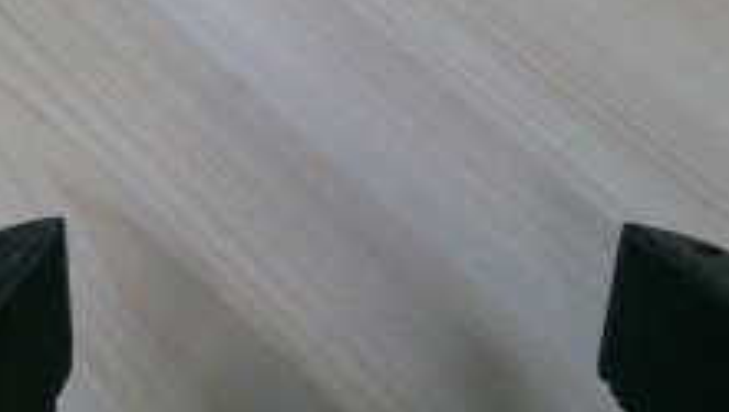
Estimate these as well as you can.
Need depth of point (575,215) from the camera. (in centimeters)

13.9 centimeters.

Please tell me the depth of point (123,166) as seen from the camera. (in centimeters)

13.4 centimeters.

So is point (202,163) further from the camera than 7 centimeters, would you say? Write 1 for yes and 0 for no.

1

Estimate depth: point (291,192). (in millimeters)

135 millimeters.

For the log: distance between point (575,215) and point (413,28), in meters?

0.048 meters.

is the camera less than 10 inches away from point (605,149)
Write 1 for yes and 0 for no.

1

